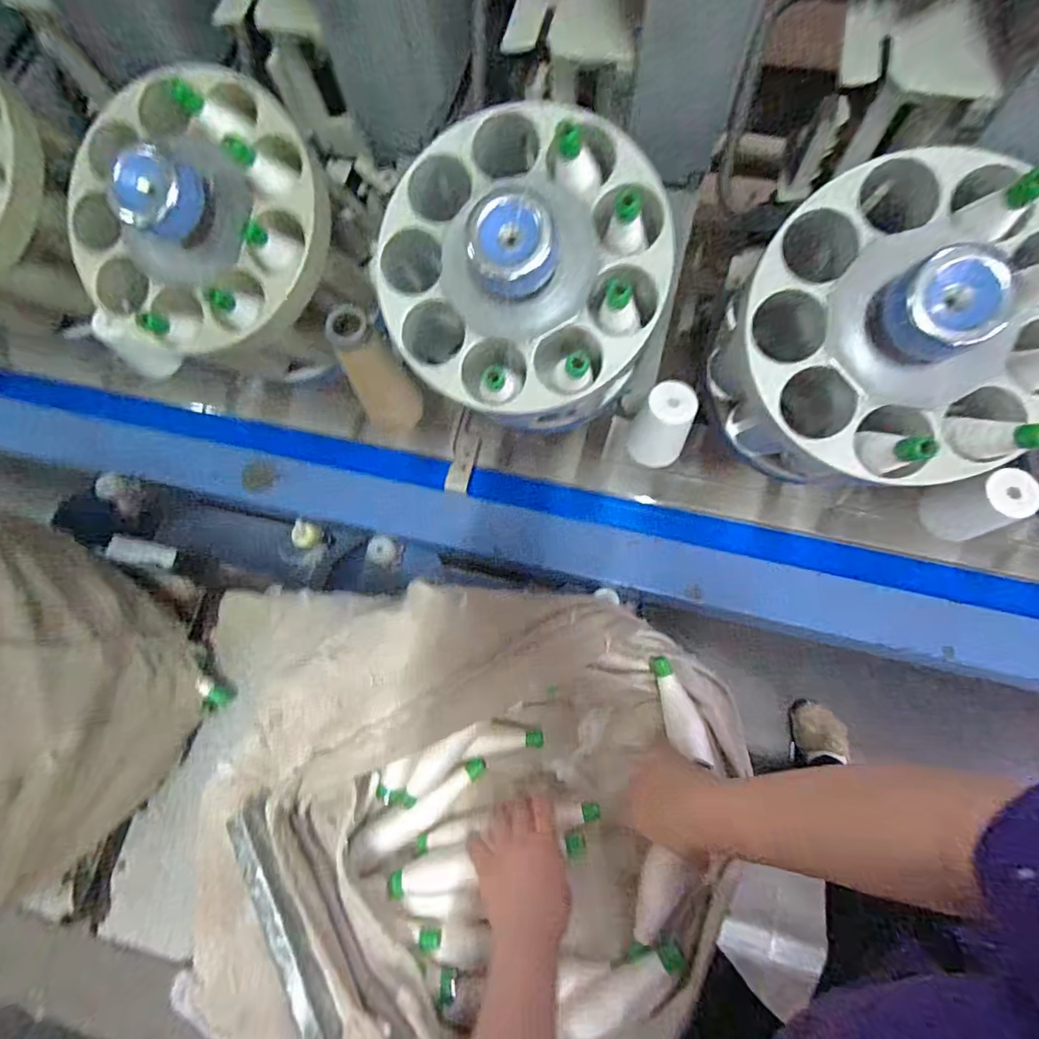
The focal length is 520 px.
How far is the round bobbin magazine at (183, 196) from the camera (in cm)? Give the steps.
Endpoints: (199, 63), (199, 359)
Actual size: about 26.2 cm
Apparent size = 359 - 63 = 296 px
Depth = focal length * actual size / apparent size = 520 * 26.2 / 296 = 46.0 cm
